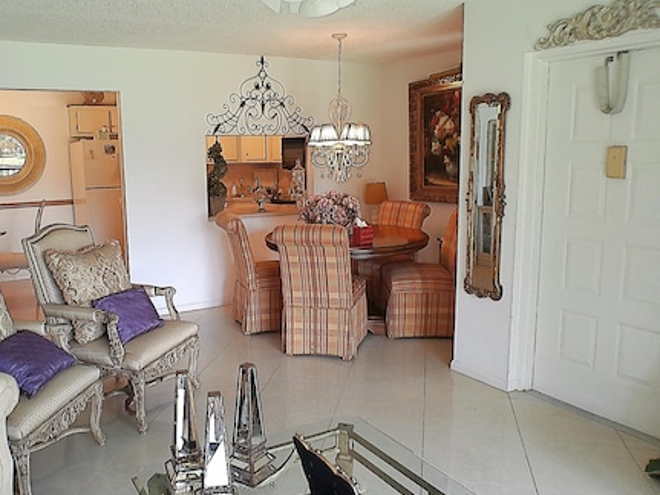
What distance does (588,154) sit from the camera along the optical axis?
3.30 metres

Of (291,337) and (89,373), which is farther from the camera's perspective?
(291,337)

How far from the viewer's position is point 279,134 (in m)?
5.81

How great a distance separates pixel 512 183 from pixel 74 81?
347 cm

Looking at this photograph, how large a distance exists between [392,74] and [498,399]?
389cm

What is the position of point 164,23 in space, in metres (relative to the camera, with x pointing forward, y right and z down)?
(3.93, -1.16, -1.56)

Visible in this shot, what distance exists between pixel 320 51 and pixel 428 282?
7.79 ft

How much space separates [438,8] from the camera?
383cm

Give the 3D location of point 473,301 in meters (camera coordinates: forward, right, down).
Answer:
(3.91, 0.93, 0.35)

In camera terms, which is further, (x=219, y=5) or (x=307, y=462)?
(x=219, y=5)

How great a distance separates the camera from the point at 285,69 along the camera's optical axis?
18.7ft

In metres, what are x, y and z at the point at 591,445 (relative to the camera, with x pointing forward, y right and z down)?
(3.09, 1.31, 1.00)

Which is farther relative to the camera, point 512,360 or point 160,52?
point 160,52

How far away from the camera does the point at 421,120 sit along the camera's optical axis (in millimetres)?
5937

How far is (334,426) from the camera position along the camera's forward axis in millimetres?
2386

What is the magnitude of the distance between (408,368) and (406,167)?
109 inches

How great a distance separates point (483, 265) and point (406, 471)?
1978 millimetres

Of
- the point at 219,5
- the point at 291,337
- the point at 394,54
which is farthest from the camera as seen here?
the point at 394,54

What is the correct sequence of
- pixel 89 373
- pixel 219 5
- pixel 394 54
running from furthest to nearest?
pixel 394 54 > pixel 219 5 > pixel 89 373

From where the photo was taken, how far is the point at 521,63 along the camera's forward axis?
3438 millimetres

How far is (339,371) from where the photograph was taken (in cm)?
404

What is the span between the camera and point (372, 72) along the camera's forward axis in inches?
250

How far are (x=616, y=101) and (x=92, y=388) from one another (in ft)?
9.90
